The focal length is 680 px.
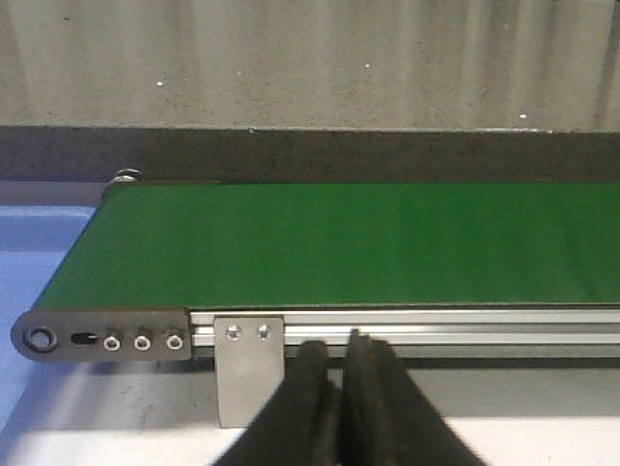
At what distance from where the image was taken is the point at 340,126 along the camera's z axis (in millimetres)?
500

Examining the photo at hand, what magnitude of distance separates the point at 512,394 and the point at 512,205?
4.72 inches

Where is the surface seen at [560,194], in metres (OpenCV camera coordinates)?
(0.167, -0.025, 0.447)

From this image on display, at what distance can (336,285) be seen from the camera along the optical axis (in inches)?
13.72

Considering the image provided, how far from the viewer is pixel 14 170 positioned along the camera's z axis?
0.514 m

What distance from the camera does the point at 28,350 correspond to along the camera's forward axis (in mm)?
332

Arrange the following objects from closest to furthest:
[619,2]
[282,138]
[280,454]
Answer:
[280,454], [282,138], [619,2]

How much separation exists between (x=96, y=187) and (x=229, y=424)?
242mm

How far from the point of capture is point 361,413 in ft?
0.322

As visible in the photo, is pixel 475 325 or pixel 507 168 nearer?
pixel 475 325

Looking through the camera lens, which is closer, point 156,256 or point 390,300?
point 390,300

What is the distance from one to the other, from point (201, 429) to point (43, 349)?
0.087m

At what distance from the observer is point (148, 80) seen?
1.991 ft

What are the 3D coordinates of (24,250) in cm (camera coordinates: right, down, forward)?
(-21.3, 1.3, 52.7)

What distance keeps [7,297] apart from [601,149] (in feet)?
1.411

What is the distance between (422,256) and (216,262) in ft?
0.369

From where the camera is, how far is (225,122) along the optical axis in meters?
0.506

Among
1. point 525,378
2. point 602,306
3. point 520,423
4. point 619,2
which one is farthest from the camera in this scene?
point 619,2

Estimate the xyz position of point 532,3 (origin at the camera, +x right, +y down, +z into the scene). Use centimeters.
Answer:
(35.2, -36.2, 106.6)

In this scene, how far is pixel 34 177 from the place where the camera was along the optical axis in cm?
51.6

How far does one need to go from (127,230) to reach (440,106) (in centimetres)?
27.3

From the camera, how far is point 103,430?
357 mm

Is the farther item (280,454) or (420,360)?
(420,360)
